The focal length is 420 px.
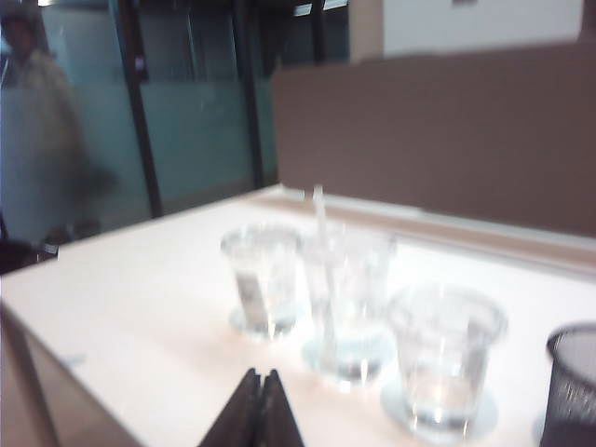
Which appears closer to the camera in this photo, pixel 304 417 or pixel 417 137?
pixel 304 417

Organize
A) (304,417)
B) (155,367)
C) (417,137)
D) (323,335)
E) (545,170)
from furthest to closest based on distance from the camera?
(417,137) > (545,170) > (155,367) > (323,335) > (304,417)

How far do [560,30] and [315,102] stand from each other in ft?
5.378

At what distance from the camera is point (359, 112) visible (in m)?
0.929

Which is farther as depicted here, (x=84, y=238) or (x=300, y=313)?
(x=84, y=238)

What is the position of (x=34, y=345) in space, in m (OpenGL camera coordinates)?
(-0.354, -0.163, -0.561)

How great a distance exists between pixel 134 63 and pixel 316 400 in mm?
3252

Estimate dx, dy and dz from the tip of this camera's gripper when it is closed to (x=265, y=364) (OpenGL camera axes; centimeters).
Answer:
(-3.2, -11.9, -37.0)

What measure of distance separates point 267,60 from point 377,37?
216.1 cm

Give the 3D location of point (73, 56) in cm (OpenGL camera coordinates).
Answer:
(-152.3, 109.8, -281.4)

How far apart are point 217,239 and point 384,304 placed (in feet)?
1.764

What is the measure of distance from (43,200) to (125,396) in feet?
8.925

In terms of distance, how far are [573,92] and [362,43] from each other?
161.9cm

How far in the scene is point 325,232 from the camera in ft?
1.439

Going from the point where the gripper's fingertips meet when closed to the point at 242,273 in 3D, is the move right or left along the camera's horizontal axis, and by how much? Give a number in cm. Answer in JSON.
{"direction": "left", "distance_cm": 6.0}

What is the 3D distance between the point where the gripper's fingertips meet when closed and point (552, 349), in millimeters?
289

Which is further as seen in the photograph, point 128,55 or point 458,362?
point 128,55

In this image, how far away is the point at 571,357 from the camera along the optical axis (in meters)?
0.318

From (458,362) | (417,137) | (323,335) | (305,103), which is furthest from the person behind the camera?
(305,103)

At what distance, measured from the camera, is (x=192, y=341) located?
519 mm

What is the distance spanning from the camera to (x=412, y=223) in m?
0.903

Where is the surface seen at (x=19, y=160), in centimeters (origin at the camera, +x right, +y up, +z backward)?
(-172.1, 37.3, -257.4)

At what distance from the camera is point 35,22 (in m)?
2.639

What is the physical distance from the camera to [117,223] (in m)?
3.086

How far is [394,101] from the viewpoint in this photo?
86.5 centimetres

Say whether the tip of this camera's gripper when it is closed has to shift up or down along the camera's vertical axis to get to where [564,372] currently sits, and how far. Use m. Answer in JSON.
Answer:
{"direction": "down", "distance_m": 0.065}

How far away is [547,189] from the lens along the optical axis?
0.734m
